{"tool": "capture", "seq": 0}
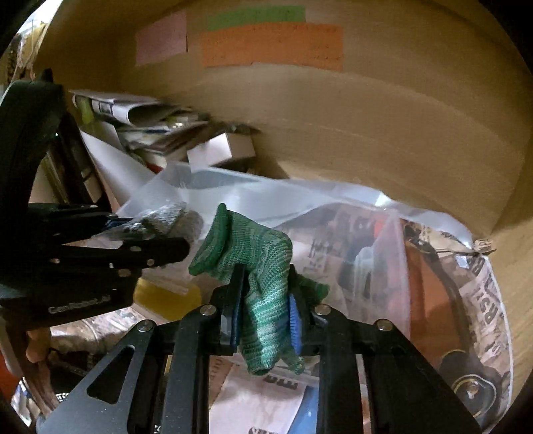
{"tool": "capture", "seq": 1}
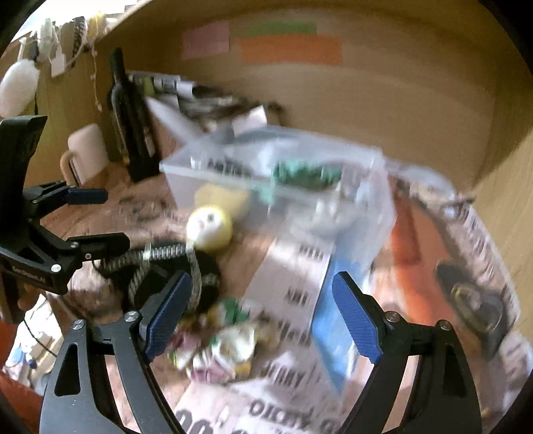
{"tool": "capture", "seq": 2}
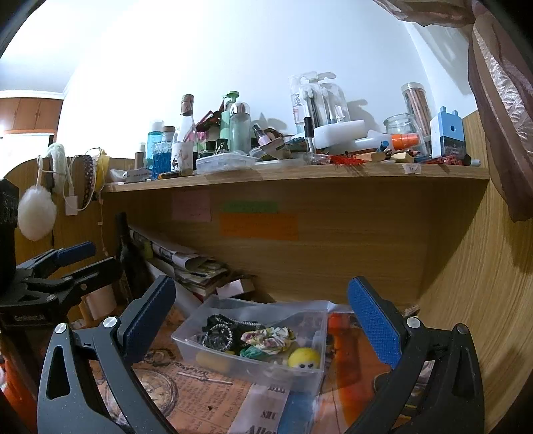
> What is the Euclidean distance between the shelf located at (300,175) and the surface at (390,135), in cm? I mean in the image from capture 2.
14.5 centimeters
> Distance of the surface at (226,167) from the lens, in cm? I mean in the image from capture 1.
24.8 centimeters
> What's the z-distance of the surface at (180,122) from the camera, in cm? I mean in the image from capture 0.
24.7 centimeters
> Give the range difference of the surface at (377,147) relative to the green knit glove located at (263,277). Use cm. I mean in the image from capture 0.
12.2 centimeters
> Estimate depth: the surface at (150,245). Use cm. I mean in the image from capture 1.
19.2 centimeters
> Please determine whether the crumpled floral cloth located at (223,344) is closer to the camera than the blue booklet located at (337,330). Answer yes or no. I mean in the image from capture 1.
yes
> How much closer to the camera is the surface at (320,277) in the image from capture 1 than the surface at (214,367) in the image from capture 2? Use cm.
9.2 centimeters
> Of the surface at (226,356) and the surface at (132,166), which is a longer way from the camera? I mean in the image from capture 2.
the surface at (132,166)
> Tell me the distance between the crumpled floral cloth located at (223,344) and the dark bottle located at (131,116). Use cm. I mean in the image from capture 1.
38.4 centimeters
